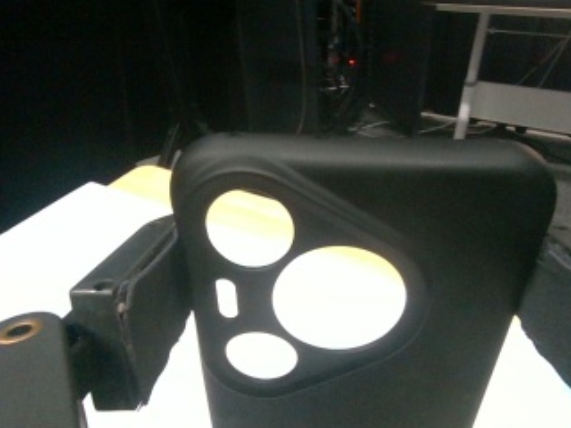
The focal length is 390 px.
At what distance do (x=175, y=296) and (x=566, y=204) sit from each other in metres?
1.765

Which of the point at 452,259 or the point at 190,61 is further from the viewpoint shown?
the point at 190,61

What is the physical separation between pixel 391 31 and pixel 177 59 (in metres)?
0.908

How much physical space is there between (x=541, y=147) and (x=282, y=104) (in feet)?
4.133

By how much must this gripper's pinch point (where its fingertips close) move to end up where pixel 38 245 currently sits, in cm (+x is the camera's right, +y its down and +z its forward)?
(-31.3, 3.1, 37.3)

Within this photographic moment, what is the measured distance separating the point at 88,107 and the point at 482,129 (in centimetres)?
174.3

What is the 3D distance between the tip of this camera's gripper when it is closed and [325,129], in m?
1.735

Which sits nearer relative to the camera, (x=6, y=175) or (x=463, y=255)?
(x=463, y=255)

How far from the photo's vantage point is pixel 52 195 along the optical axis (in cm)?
127.2

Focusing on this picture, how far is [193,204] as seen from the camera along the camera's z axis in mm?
79

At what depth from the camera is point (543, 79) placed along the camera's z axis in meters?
1.499

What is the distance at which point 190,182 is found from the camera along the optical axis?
0.078 meters

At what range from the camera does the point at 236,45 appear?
51.97 inches

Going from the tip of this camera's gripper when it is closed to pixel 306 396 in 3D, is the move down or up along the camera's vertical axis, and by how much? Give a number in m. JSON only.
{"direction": "down", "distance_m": 0.038}

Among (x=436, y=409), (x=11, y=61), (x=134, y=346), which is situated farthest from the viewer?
(x=11, y=61)

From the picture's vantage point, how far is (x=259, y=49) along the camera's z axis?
1.358 meters

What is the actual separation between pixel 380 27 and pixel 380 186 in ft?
6.308

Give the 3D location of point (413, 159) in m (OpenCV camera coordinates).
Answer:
(0.024, -0.010, 0.072)

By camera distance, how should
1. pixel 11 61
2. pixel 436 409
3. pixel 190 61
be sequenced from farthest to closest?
1. pixel 190 61
2. pixel 11 61
3. pixel 436 409

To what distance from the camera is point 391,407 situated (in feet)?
0.308

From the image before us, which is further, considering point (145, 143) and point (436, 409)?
point (145, 143)

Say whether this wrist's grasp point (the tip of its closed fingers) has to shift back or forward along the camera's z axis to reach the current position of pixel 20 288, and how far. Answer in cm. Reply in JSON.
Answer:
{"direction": "forward", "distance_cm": 31.8}

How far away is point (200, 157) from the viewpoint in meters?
0.077

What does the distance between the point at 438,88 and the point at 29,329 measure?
2111 millimetres

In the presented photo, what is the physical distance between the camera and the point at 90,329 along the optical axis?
0.069m

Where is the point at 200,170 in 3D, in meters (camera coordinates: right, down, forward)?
(-0.016, -0.009, 0.077)

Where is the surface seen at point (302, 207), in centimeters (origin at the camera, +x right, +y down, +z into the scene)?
(0.3, -0.1, 7.6)
